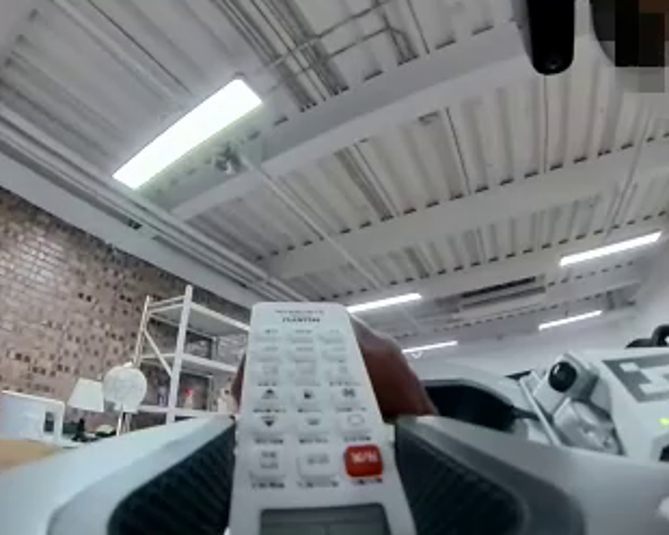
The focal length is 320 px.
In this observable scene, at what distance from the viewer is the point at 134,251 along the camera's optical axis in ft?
8.815

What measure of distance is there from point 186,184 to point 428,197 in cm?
226.2

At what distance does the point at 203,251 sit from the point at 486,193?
9.270ft

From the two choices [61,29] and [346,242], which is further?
[346,242]

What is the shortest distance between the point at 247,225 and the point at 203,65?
6.039 feet

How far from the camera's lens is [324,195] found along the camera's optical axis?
10.104ft

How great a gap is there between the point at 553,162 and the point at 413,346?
12.495 feet

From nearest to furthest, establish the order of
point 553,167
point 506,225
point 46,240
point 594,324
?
point 46,240
point 553,167
point 506,225
point 594,324

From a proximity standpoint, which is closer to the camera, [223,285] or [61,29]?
[61,29]

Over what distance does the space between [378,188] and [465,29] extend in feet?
5.106

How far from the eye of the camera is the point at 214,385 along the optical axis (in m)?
3.066

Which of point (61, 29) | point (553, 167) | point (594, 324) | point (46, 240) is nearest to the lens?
point (61, 29)

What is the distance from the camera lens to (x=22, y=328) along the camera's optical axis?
169.8cm

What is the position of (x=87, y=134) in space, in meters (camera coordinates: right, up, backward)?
(-1.990, 1.086, -2.124)

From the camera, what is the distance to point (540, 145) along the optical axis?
8.319 feet

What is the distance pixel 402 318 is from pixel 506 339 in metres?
1.795

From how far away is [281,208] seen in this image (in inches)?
125.65

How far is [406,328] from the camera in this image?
547.2cm

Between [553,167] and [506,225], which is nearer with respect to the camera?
[553,167]

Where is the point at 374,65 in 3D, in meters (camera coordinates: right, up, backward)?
(0.276, 1.305, -1.925)

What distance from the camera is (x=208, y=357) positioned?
10.345 feet

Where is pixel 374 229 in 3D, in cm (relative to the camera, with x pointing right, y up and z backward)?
(43.3, 40.7, -351.3)

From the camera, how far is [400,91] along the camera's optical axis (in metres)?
1.832
